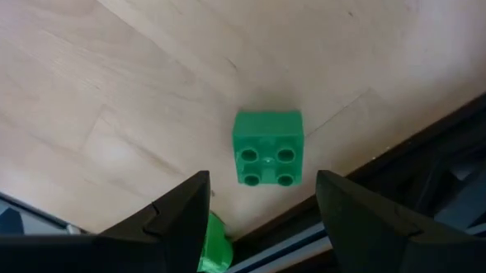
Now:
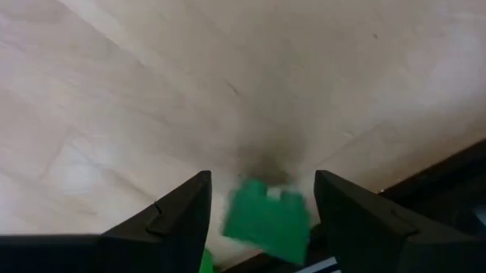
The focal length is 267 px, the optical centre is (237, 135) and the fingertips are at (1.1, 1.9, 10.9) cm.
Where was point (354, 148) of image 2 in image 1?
[344, 117]
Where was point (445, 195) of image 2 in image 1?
[426, 158]
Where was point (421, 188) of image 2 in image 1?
[407, 154]
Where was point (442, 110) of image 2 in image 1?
[422, 84]
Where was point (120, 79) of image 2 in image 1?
[142, 62]
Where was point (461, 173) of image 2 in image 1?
[441, 138]
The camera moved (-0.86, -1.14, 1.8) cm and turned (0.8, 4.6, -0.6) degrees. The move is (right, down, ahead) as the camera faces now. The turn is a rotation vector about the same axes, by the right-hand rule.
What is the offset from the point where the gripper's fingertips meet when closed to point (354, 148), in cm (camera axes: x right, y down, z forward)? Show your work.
In image 1: (344, 117)
Lens distortion: small
Without the rotation = (344, 117) rotated by (-0.8, -4.6, 0.6) degrees = (320, 122)
Shift in x = 320 - 354 = -34 px
Pixels from centre = 320 - 237 = 83 px
Depth = (focal length * move right - pixels from centre * move ahead) / shift = (267 * (-0.86) - 83 * 1.8) / (-34) = (-229.62 - 149.4) / (-34) = -379.02 / (-34) = 11.1 cm
Right of the camera = (x - centre x) * depth / focal length = (354 - 237) * 11.1 / 267 = 4.9 cm
Down from the camera = (y - centre y) * depth / focal length = (148 - 135) * 11.1 / 267 = 0.5 cm
From the fingertips = (right, down, depth) - fingertips = (4.9, 0.5, 11.1) - (1.1, 1.9, 10.9) = (3.8, -1.4, 0.2) cm
Between the fingers? maybe
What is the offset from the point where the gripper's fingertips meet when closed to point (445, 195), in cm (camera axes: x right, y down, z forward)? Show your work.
In image 1: (426, 158)
Lens distortion: small
Without the rotation = (426, 158) rotated by (-0.8, -4.6, 0.6) degrees = (395, 162)
Shift in x = 395 - 445 = -50 px
Pixels from centre = 395 - 237 = 158 px
Depth = (focal length * move right - pixels from centre * move ahead) / shift = (267 * (-0.86) - 158 * 1.8) / (-50) = (-229.62 - 284.4) / (-50) = -514.02 / (-50) = 10.3 cm
Right of the camera = (x - centre x) * depth / focal length = (445 - 237) * 10.3 / 267 = 8.0 cm
Down from the camera = (y - centre y) * depth / focal length = (195 - 135) * 10.3 / 267 = 2.3 cm
From the fingertips = (right, down, depth) - fingertips = (8.0, 2.3, 10.3) - (1.1, 1.9, 10.9) = (6.9, 0.4, -0.6) cm
Between the fingers? no
